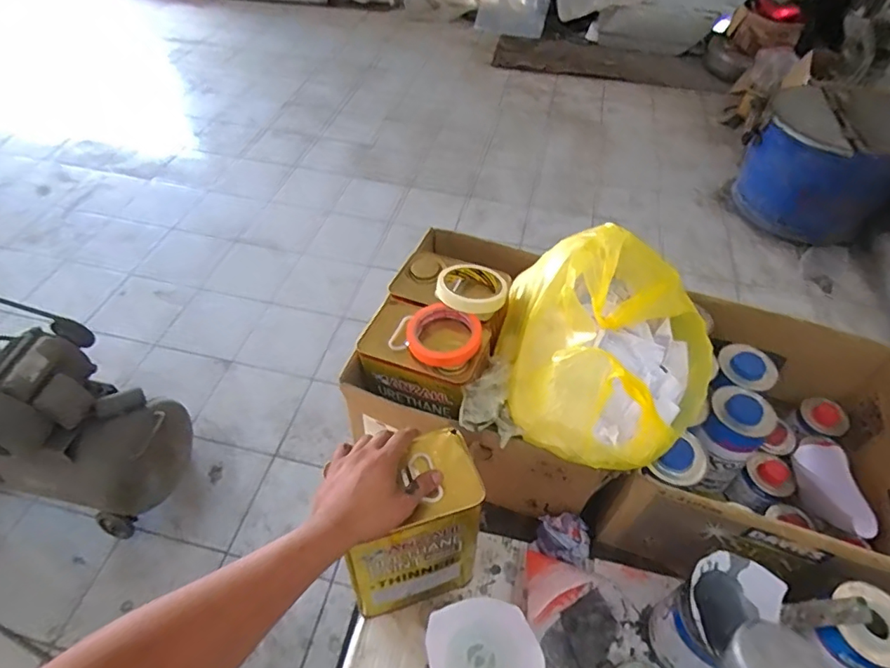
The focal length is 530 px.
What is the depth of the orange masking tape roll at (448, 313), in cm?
71.5
